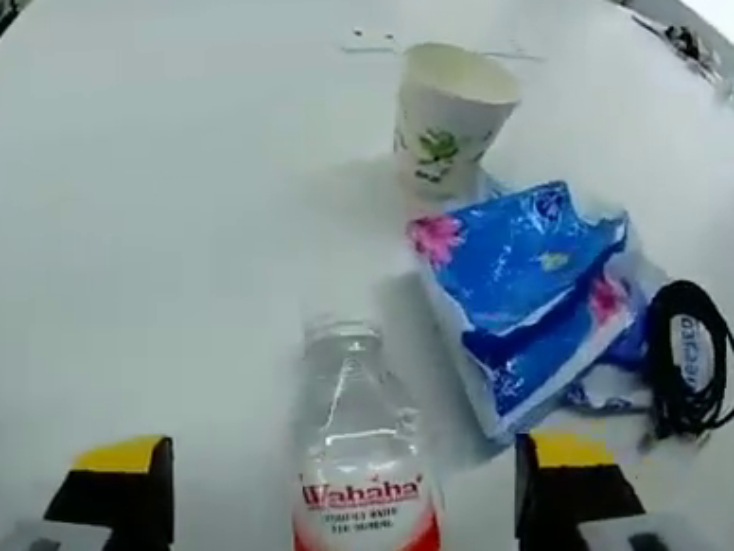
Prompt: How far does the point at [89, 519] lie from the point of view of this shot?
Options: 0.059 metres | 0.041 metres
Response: 0.059 metres

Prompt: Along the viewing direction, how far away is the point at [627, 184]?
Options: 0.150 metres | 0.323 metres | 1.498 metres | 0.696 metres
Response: 0.323 metres

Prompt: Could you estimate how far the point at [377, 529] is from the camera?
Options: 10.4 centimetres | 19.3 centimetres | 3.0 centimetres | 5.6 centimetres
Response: 10.4 centimetres

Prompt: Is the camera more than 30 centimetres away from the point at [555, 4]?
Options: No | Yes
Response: Yes

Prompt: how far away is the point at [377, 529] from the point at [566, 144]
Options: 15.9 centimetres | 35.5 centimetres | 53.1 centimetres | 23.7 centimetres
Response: 35.5 centimetres

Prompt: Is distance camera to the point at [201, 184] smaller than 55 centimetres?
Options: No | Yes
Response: Yes

